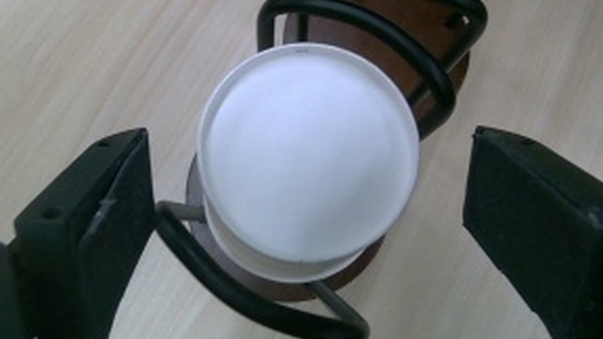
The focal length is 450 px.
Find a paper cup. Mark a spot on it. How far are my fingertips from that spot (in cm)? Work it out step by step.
Where the fingertips would meet: at (307, 151), depth ~ 11.2 cm
Paper cup: at (310, 139), depth ~ 12.0 cm
Forward = object depth - fingertip depth = 12.0 - 11.2 = 0.8 cm
Right of the fingertips ~ 0.2 cm
Down from the fingertips ~ -0.3 cm
Total distance = sqrt(forward**2 + right**2 + down**2) = sqrt(0.8**2 + 0.2**2 + (-0.3)**2) = 0.9 cm
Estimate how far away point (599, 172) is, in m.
0.249
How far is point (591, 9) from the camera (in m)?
0.274
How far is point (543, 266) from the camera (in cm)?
7.5
